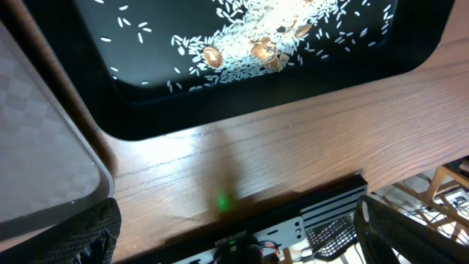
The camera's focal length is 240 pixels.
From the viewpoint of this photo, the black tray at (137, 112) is 7.8in away.
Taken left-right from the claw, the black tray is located 3.2in to the left.
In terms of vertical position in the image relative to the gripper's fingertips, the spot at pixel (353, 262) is further down.
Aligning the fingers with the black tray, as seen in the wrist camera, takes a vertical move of 0.1in up.
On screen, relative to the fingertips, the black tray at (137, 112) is higher.
